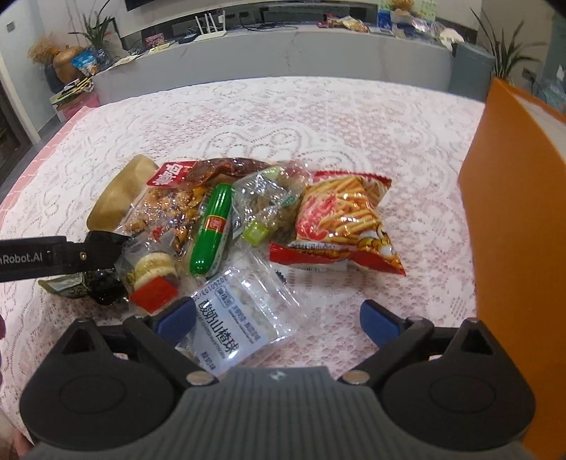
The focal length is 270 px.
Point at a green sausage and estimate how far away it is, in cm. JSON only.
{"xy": [207, 251], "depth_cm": 17.1}
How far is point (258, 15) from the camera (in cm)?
125.5
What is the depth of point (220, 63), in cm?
132.7
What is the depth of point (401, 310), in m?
0.153
